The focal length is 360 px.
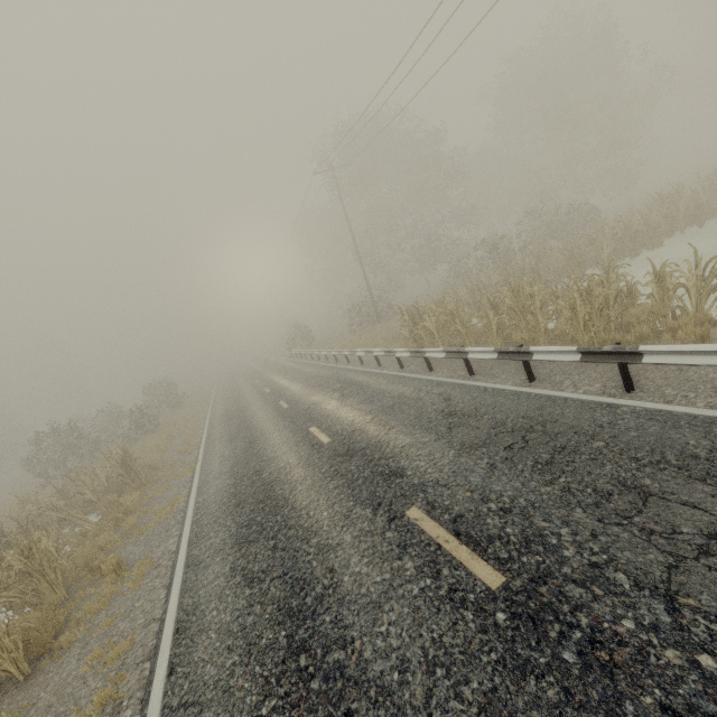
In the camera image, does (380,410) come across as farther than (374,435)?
Yes

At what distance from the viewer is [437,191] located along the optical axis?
31.1 metres

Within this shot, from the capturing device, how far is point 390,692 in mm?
2990

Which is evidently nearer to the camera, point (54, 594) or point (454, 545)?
point (454, 545)

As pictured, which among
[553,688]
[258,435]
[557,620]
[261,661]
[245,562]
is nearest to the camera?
[553,688]

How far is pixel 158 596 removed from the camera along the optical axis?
621 centimetres

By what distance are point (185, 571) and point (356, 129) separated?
112 feet

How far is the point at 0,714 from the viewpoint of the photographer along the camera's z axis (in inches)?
204

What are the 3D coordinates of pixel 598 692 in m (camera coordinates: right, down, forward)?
(1.63, 2.26, 2.43)

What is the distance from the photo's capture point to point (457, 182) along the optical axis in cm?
3031

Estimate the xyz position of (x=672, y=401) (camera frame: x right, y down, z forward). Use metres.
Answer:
(4.62, 0.63, 5.27)

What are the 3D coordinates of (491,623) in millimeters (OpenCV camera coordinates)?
(1168, 2331, 3154)

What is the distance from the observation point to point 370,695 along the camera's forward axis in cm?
304

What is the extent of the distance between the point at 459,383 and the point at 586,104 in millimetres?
29807

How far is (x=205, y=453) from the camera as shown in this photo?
44.4ft

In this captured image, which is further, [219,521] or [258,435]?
[258,435]

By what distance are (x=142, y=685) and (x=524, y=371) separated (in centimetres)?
871

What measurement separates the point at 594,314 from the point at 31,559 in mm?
13037

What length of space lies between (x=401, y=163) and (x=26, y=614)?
113 feet

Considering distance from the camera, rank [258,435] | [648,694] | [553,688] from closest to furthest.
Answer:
[648,694] < [553,688] < [258,435]

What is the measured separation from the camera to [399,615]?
362 cm
